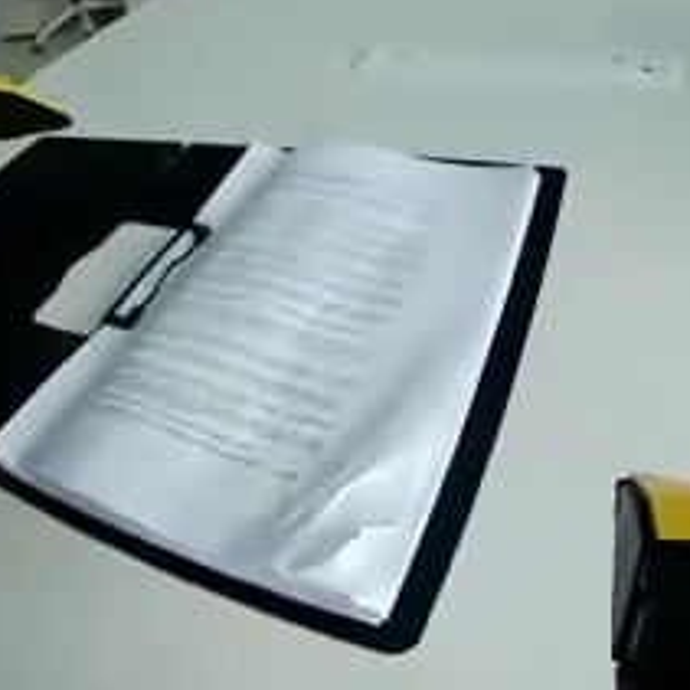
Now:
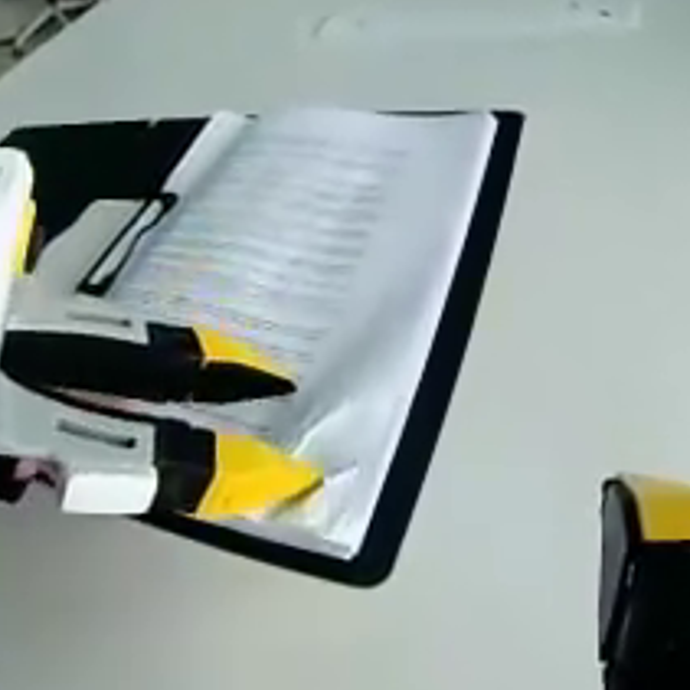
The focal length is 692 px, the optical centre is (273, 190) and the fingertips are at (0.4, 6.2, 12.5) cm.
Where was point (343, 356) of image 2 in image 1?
[378, 407]
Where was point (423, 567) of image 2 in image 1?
[450, 634]
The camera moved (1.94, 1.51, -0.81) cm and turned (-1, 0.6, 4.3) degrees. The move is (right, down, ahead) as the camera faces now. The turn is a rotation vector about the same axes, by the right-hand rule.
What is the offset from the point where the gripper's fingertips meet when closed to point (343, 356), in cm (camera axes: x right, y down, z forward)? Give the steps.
Same point in image 1: (378, 407)
Lens distortion: too large to triangulate
Estimated depth ≈ 30.1 cm
Right of the camera ≈ 3.1 cm
Down from the camera ≈ 7.4 cm
Offset = (right, down, depth) - fingertips = (3.1, 7.4, 30.1) - (0.4, 6.2, 12.5) = (2.7, 1.2, 17.6) cm
Would closing now pinch that exact spot? no
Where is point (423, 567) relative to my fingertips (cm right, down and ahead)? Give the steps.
Same point in image 1: (450, 634)
Lens distortion: too large to triangulate
Estimated depth ≈ 21.6 cm
Right of the camera ≈ 5.3 cm
Down from the camera ≈ 13.4 cm
Offset = (right, down, depth) - fingertips = (5.3, 13.4, 21.6) - (0.4, 6.2, 12.5) = (4.9, 7.2, 9.1) cm
Would closing now pinch that exact spot? no
